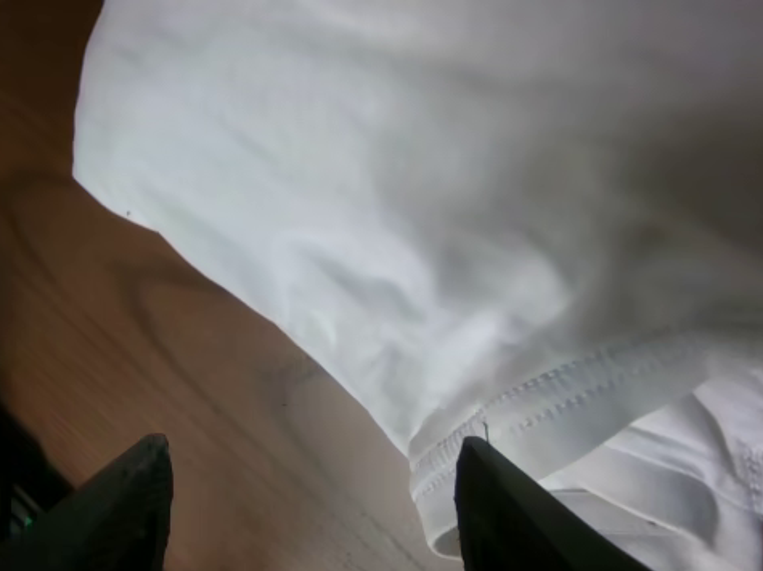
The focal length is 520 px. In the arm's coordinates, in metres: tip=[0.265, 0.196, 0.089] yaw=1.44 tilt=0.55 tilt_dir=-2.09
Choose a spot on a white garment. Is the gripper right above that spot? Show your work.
White garment: pixel (471, 127)
Going straight down, the gripper lands at: (453, 336)
Offset right in the image ≈ 0.000 m
Offset up in the image ≈ 0.067 m
Image right, in the arm's axes = (cos(yaw), sin(yaw)) = (cos(1.44), sin(1.44)) = (0.130, 0.991)
Image up, in the arm's axes = (-sin(yaw), cos(yaw)) = (-0.991, 0.130)
Move = offset right * image right + offset up * image up = 0.000 * (0.130, 0.991) + 0.067 * (-0.991, 0.130) = (-0.066, 0.009) m
New position = tip + move = (0.265, 0.196) + (-0.066, 0.009) = (0.199, 0.205) m
Length of the move = sqrt((-0.066)^2 + 0.009^2) = 0.067 m
Lined up (within 0.02 m)? 0.067 >= 0.02, so no
